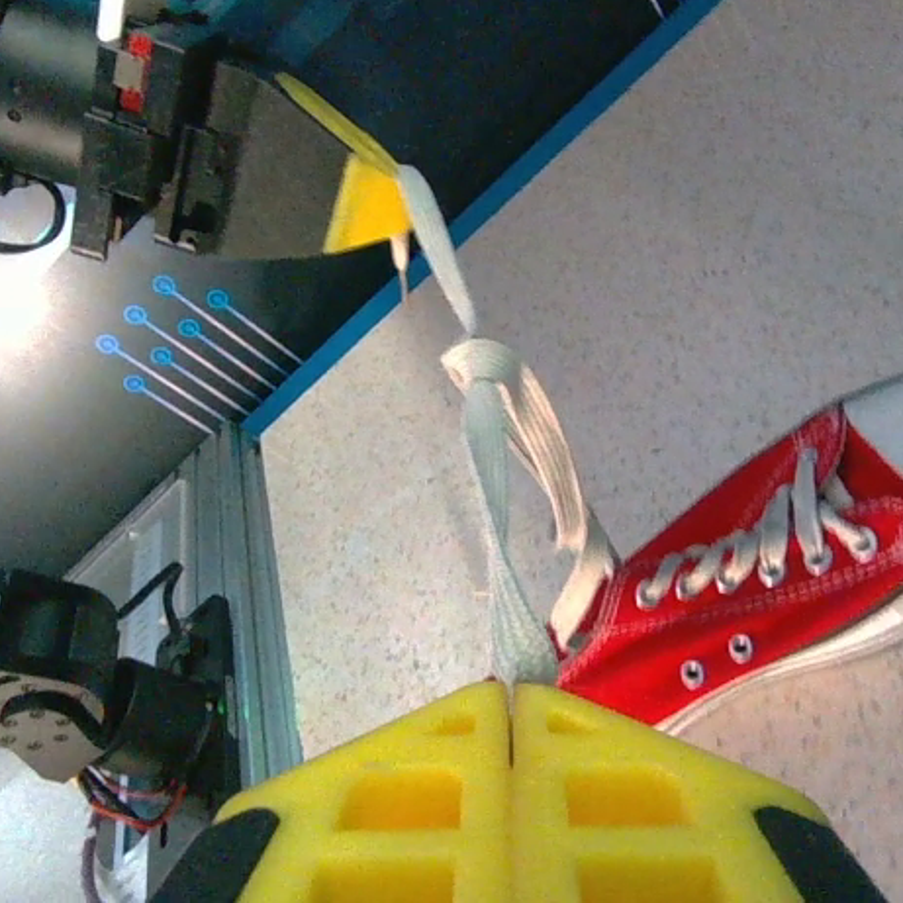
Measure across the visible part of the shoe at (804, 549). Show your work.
True size ≈ 8.5 cm
Opposite edges: (747, 463), (873, 652)
Apparent size = √((873 - 747)² + (652 - 463)²) = 227 px
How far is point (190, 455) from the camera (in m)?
0.728
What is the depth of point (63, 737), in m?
0.393
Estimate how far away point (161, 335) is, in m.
0.657
